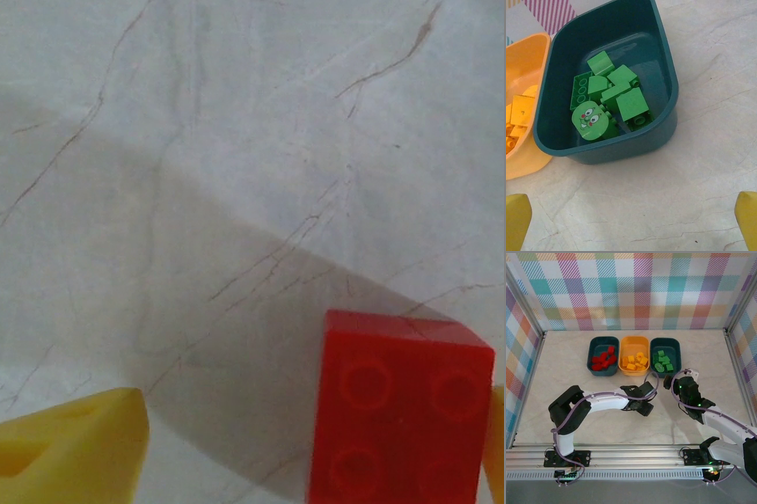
Query: how far left or right do the fingers have to go to be in line with the red lego at <401, 424>
Report lengths in centimetres.
Result: right 1.6 centimeters
Query: How far does the red lego at <401, 424> lie from the point of view of this shot?
Options: 8.1 centimeters | 11.8 centimeters
Result: 8.1 centimeters
